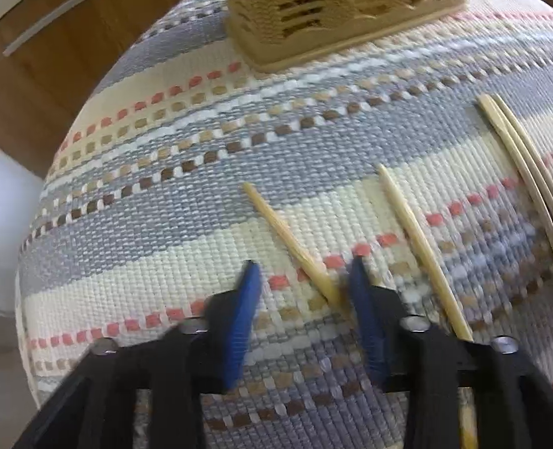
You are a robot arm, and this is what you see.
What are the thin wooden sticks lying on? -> A striped woven mat
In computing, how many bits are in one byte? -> Eight bits
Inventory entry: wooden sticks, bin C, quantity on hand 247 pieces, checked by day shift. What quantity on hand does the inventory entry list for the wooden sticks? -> 247 pieces
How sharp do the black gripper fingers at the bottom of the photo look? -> They look blurry and out of focus.
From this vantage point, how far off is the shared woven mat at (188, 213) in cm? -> 14.5 centimeters
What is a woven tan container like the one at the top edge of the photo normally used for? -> It is normally used for holding or storing small items.
